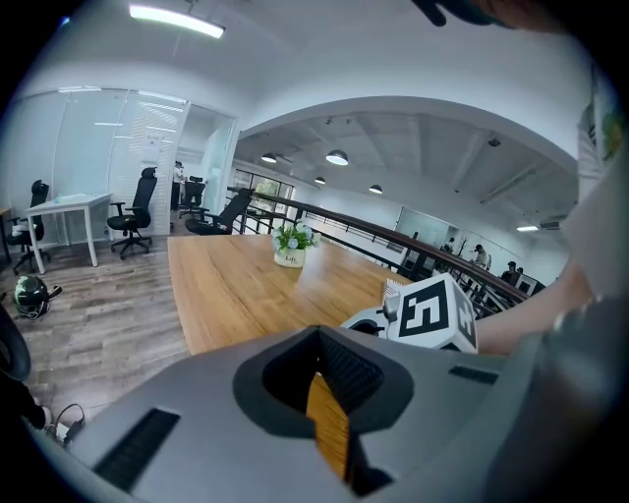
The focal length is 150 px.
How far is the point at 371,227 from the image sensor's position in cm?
112.3

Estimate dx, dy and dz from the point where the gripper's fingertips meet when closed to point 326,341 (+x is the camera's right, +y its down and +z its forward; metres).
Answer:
(0.001, 0.008, -0.018)

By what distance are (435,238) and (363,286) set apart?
6.218m

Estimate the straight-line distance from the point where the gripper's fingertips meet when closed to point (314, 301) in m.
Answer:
0.324

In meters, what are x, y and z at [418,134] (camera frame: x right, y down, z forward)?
(2.334, -2.628, 2.375)

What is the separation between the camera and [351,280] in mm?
614

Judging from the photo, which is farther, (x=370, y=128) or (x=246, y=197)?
(x=370, y=128)

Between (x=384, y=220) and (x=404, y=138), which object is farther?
(x=384, y=220)

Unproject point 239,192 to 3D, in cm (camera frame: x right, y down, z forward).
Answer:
(-113.2, -91.5, 204.8)

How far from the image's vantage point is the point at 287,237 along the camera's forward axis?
51.8 cm

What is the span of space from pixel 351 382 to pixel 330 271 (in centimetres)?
57.8

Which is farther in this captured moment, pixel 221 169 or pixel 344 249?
pixel 221 169

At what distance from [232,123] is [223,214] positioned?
195.8 cm

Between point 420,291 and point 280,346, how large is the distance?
0.146m

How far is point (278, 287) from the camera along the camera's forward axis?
435 mm

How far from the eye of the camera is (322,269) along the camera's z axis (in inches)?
25.27

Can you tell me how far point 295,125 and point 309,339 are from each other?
490.6cm

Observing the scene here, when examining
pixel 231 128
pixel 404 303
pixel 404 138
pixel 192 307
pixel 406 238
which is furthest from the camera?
pixel 404 138

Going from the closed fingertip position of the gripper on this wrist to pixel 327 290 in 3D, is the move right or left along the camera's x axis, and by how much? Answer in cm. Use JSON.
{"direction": "right", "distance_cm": 4.1}

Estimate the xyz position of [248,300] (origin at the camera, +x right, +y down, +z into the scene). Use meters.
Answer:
(-0.164, 0.122, 0.346)

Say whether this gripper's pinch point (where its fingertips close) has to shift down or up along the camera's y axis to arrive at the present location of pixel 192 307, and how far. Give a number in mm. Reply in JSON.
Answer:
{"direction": "down", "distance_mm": 68}

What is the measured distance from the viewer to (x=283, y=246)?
0.506 m

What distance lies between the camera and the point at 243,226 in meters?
2.495

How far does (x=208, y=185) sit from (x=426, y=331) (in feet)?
13.391

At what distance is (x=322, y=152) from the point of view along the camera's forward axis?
15.248 ft

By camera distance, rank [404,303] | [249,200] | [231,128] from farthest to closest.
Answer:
[231,128], [249,200], [404,303]

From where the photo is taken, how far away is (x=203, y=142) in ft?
8.715
